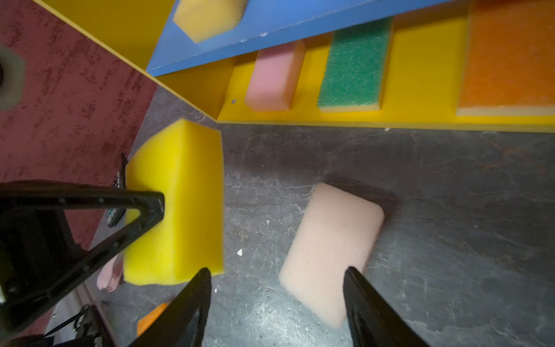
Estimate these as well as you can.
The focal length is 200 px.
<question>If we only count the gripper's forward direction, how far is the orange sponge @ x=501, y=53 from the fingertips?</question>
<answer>4.7 inches</answer>
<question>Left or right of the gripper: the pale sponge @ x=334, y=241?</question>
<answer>Right</answer>
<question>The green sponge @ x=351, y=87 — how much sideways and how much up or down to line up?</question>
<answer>3.6 inches right; 2.6 inches up</answer>
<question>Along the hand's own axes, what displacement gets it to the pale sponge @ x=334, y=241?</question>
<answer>2.4 inches right; 2.3 inches down; 3.0 inches forward</answer>
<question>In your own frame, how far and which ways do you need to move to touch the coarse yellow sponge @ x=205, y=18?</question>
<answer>2.2 inches left; 4.7 inches up; 5.8 inches forward</answer>
